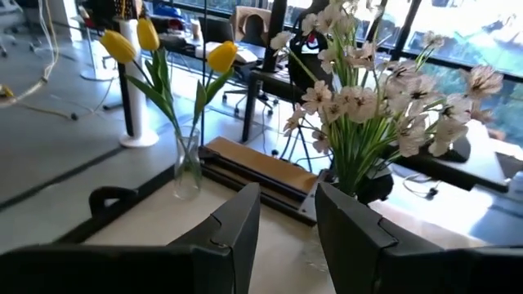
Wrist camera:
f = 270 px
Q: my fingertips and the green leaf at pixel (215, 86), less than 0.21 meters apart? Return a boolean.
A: false
